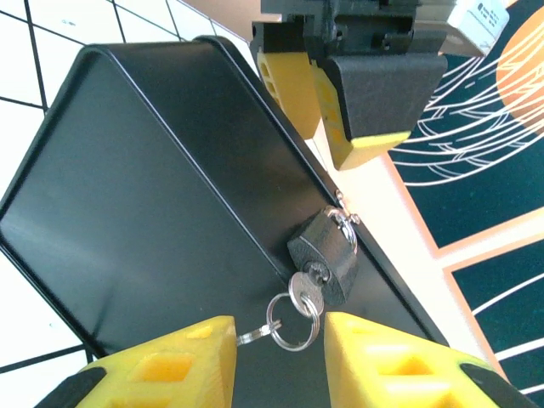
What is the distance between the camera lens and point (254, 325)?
144 millimetres

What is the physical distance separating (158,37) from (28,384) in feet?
1.409

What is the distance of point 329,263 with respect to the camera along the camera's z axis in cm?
12.5

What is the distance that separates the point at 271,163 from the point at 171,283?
73 millimetres

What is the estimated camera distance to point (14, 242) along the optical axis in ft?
0.671

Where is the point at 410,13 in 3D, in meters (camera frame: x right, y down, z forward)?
(0.057, -0.079, 0.136)

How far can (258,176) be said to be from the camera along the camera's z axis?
14.4cm

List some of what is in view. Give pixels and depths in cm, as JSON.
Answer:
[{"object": "key", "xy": [303, 291], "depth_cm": 11.8}, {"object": "padlock", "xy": [326, 255], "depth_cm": 12.7}, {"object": "box", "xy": [152, 195], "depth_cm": 13.7}]

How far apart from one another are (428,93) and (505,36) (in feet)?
1.761

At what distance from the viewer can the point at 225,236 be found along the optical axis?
5.09 inches

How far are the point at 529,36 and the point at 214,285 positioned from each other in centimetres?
64.2

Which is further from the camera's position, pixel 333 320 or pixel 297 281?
pixel 297 281

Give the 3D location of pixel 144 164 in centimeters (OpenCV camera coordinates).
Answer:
(-5.0, -1.7, 13.1)

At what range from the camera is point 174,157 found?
0.123 m

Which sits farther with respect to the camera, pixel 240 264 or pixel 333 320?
pixel 240 264

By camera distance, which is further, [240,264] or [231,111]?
[231,111]

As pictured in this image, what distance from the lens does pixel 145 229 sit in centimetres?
14.8

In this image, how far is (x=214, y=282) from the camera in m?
0.144
